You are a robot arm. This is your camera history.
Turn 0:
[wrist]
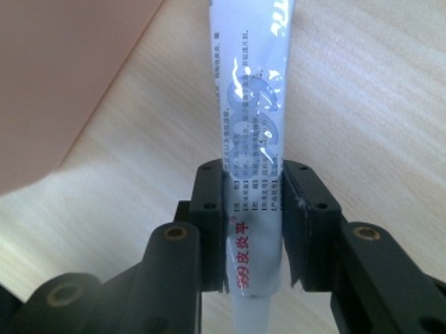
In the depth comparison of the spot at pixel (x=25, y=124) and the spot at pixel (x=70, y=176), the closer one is the spot at pixel (x=25, y=124).
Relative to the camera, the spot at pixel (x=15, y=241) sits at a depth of 176 millimeters.
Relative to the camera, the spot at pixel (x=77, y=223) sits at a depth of 166 millimeters.
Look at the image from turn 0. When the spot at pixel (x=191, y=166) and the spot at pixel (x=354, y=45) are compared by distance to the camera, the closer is the spot at pixel (x=354, y=45).
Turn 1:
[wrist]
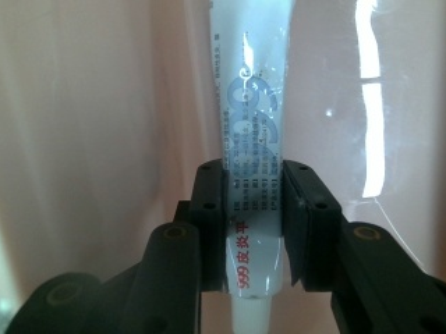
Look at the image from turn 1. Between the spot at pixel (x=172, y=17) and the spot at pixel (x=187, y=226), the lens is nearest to the spot at pixel (x=187, y=226).
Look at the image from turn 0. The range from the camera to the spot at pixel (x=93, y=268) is 171 millimeters.
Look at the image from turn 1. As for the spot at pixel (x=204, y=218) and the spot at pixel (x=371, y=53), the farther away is the spot at pixel (x=371, y=53).
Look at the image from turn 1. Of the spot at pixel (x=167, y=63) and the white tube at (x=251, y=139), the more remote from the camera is the spot at pixel (x=167, y=63).
